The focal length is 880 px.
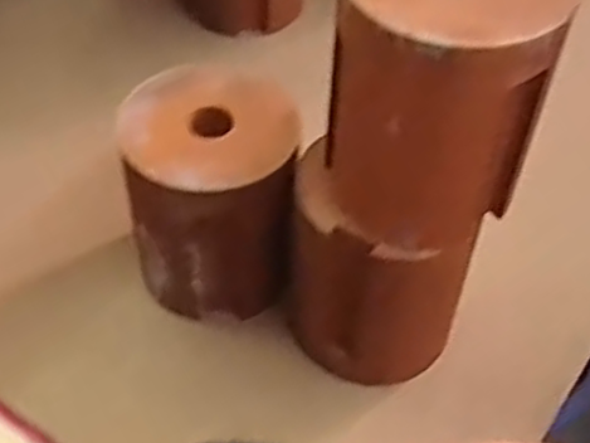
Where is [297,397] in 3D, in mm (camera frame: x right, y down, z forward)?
(1, 84, 418)

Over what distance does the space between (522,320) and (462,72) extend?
52.0cm

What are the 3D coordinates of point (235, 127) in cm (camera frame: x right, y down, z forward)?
(-2.6, -4.1, 38.9)

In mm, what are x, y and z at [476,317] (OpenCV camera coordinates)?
(164, 88, 800)

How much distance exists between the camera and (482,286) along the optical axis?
30.69 inches

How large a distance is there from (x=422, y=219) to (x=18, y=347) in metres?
0.209

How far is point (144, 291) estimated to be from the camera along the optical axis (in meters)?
0.444

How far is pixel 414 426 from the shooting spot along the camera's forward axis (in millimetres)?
420

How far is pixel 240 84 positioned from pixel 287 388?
0.472 feet

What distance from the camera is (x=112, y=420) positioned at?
40.4 cm

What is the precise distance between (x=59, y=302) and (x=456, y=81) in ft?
0.809

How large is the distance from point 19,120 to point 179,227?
0.724 ft

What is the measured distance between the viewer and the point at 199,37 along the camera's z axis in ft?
1.898

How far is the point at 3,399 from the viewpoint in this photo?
16.16 inches

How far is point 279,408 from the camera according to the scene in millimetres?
415

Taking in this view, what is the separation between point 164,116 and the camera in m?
0.394

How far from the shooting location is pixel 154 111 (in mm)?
393

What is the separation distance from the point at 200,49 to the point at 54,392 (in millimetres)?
254
